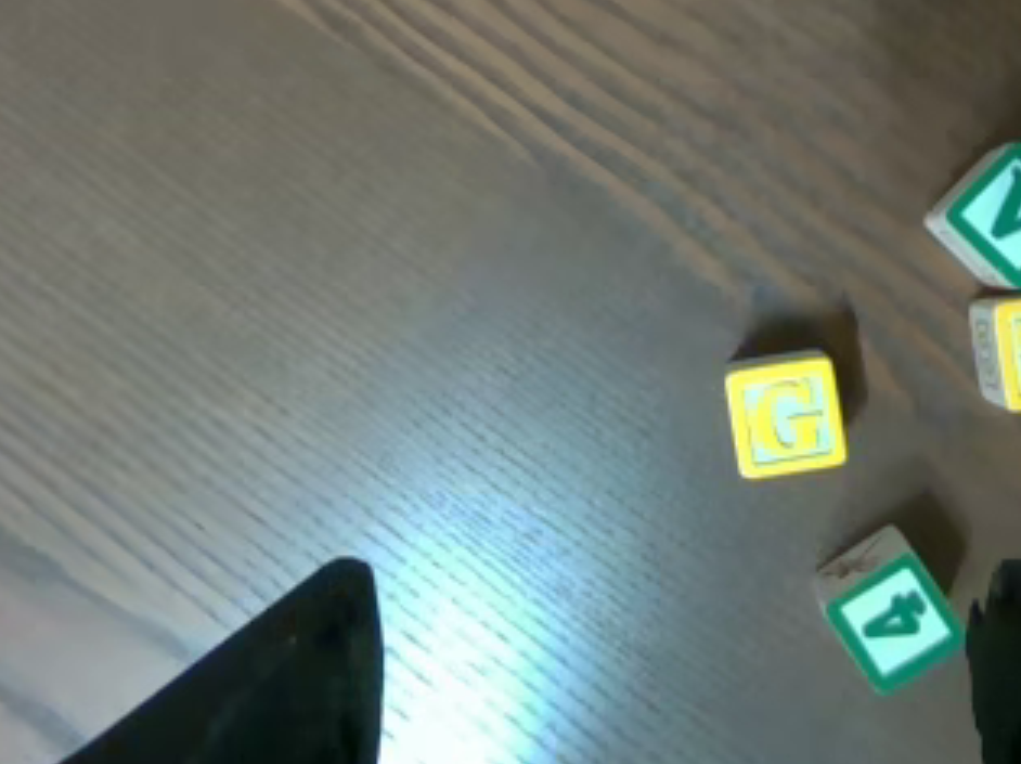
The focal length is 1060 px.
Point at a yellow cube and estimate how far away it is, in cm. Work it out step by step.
Pixel: (785, 430)
Edge pixels: (776, 359), (795, 474)
Size in the image = √((795 - 776)² + (474 - 359)²) = 117 px
Real size ≈ 3.2 cm
Distance from the camera = focal length · real size / size in the image = 1060 · 3.2 / 117 = 29.0 cm
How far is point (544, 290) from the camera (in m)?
0.328
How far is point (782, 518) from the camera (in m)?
0.323
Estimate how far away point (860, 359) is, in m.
0.322
